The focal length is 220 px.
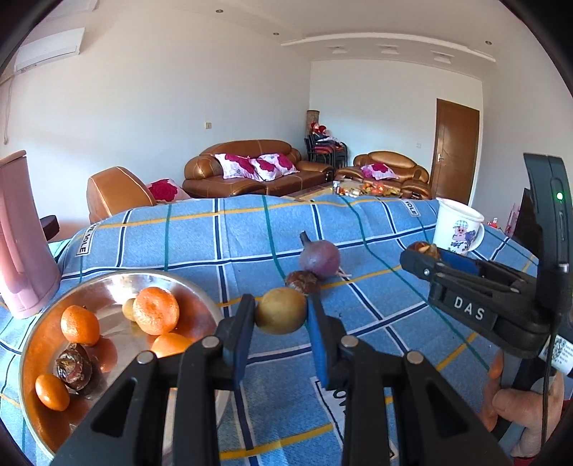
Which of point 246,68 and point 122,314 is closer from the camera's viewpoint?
point 122,314

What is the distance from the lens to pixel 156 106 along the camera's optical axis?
1779 mm

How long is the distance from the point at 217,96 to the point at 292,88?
1817mm

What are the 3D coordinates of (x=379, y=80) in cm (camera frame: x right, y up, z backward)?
(188.5, 315.0, -298.3)

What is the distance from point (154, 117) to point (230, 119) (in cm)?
114.1

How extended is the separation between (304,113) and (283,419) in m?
4.728

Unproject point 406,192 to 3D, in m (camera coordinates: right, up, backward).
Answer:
(1.817, 0.758, -2.727)

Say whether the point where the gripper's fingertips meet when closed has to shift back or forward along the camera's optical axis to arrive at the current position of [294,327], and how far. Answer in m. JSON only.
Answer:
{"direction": "back", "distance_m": 0.022}

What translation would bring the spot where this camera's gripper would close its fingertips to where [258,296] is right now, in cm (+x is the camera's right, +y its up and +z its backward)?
(-2.5, -2.4, -11.6)

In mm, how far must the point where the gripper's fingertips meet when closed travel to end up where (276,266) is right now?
170

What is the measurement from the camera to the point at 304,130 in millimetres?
4045

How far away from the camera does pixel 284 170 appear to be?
281.3 cm

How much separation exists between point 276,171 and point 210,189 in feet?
3.016

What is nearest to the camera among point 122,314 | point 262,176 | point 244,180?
point 122,314

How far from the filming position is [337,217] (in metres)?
0.354

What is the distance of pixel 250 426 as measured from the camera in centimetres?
11.4

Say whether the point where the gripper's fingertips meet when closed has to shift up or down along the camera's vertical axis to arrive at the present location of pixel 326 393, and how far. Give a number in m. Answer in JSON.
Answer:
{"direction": "down", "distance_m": 0.081}

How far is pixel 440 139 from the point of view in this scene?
286.3 cm

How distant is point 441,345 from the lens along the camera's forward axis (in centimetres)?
16.7

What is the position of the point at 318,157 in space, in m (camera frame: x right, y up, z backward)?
(0.704, 1.600, -3.741)

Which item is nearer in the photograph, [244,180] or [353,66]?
[244,180]

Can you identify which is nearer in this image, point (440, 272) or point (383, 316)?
point (440, 272)

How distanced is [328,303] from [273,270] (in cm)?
9.0

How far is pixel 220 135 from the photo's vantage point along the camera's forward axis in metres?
2.625

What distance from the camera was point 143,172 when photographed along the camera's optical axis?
1.964 metres

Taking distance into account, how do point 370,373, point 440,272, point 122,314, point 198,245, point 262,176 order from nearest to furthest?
point 370,373, point 440,272, point 122,314, point 198,245, point 262,176

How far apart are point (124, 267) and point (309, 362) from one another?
0.273 metres
